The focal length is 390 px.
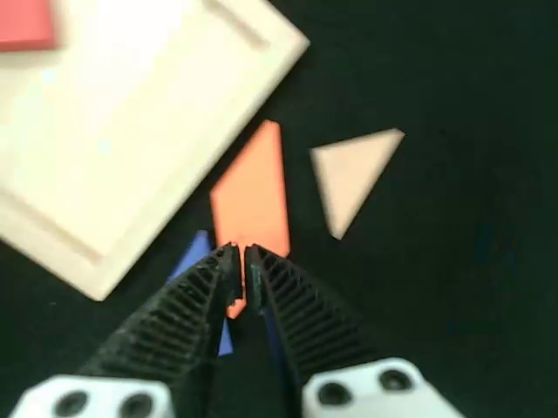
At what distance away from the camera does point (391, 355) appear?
84 millimetres

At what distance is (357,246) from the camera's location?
166 mm

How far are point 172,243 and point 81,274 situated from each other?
0.110 feet

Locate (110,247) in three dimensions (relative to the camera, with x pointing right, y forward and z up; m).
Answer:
(-0.061, 0.147, -0.017)

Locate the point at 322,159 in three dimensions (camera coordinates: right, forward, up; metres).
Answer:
(0.019, 0.156, 0.017)

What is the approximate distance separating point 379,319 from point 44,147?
0.484 ft

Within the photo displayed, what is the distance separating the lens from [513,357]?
0.606 feet

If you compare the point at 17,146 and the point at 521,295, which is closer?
the point at 17,146

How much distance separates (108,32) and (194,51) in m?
0.030

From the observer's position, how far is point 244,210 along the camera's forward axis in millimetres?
156

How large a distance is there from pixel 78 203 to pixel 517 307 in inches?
7.57

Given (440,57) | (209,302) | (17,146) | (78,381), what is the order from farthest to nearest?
(440,57) > (17,146) > (209,302) > (78,381)

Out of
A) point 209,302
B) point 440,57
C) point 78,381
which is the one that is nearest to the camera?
point 78,381

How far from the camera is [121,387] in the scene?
7.4 cm

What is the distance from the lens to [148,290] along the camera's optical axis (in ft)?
0.506

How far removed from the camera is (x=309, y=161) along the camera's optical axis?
15.8 centimetres

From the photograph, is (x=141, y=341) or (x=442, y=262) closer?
(x=141, y=341)

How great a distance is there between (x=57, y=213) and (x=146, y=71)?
60 mm

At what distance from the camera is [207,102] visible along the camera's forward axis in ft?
0.485

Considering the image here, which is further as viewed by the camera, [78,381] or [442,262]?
[442,262]

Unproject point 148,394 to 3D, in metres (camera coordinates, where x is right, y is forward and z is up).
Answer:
(-0.023, 0.074, -0.035)

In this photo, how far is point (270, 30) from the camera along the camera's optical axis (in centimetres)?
14.5

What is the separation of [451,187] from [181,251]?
11.6 centimetres
